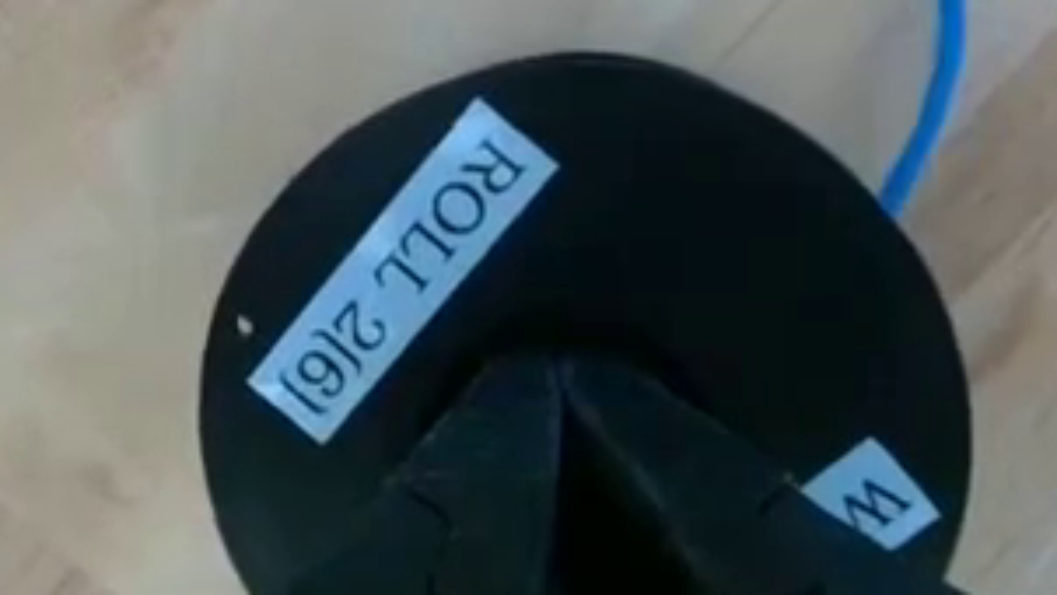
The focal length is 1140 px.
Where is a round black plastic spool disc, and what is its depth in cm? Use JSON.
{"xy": [705, 253], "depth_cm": 10.6}
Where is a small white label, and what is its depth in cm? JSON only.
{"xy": [456, 208], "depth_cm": 10.8}
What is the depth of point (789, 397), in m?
0.106
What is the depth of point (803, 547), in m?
0.064
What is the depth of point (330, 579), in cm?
6.2
